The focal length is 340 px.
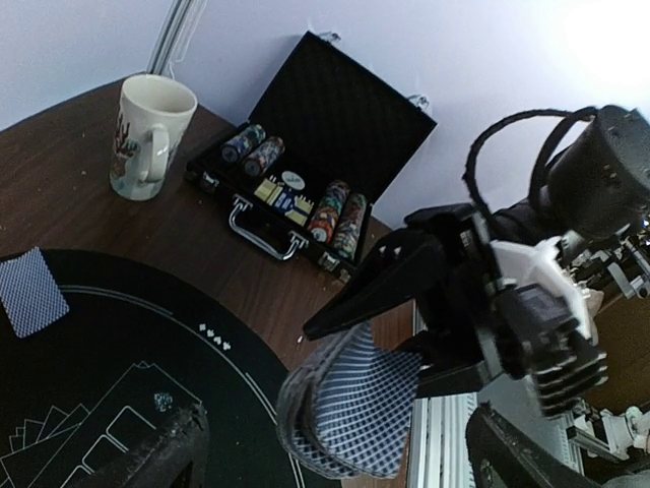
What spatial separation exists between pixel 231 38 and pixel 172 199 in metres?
0.40

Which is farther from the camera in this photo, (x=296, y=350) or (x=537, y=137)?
(x=537, y=137)

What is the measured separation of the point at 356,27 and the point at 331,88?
131 mm

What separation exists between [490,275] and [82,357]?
1.069 feet

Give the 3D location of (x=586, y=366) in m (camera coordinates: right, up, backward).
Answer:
(0.077, -0.034, -0.082)

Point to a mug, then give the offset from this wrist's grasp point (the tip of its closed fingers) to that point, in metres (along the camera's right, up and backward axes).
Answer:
[150,132], offset (-0.194, 0.180, -0.216)

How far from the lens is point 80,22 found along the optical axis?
0.33 m

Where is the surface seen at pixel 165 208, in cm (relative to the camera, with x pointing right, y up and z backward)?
(-22.2, 6.0, -40.8)

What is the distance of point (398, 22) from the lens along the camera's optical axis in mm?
517

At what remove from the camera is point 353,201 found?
610mm

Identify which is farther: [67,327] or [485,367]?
[67,327]

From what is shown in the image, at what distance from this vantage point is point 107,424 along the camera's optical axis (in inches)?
8.69

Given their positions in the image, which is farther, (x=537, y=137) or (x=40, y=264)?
(x=537, y=137)

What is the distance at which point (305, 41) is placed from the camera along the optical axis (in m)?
0.54

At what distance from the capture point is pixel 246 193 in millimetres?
464

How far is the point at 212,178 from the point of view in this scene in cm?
44.9

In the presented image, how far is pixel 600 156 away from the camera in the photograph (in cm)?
12.5

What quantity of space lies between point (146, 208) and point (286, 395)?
1.202 feet
